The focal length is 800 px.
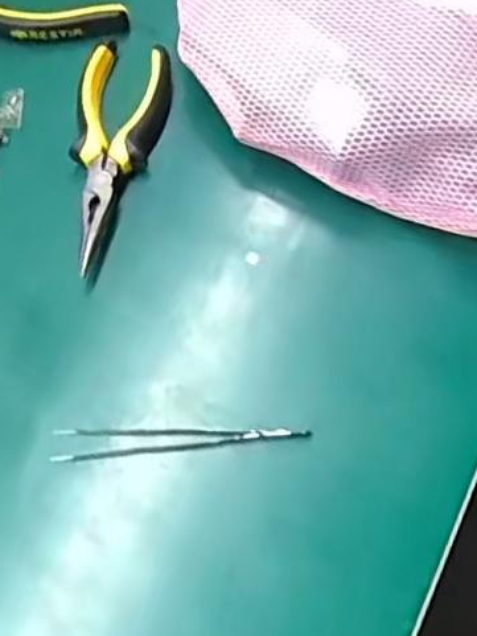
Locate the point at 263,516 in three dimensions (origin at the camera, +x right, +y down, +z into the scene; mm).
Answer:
(13, 100, 411)

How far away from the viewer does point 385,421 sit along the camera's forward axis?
414mm

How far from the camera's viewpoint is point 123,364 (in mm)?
440

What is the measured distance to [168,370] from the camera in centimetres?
43.6

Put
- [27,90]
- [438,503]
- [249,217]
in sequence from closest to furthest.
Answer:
[438,503] → [249,217] → [27,90]

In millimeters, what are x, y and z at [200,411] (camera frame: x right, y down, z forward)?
(-20, 49, 427)

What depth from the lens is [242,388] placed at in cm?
42.7

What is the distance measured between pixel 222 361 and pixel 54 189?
15.1 cm

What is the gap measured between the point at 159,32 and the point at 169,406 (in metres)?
0.241

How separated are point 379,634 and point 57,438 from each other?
19.0 cm

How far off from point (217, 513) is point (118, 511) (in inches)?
2.01

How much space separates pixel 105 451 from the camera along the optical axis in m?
0.426

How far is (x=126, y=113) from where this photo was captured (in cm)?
48.3

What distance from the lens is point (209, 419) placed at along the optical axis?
0.424 m

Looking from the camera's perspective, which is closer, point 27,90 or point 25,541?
point 25,541

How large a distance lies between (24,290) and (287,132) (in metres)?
0.174

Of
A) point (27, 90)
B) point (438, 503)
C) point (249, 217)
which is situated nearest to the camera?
point (438, 503)

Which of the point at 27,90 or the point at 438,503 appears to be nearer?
the point at 438,503

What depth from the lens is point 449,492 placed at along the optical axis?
405 millimetres

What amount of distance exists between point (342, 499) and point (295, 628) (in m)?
0.065

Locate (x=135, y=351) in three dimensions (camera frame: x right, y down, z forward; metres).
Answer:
(-0.056, 0.018, 0.441)

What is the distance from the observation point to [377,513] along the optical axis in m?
0.407
